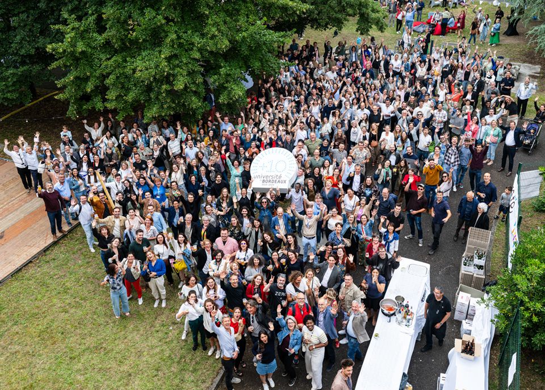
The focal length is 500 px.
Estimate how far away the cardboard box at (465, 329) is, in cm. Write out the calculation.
Endpoints: (466, 319), (466, 334)
Actual size ≈ 28.3 cm
Size in the image = 334 - 319 = 15 px
Distance from the camera = focal length · actual size / size in the image = 500 · 28.3 / 15 = 943.3 cm
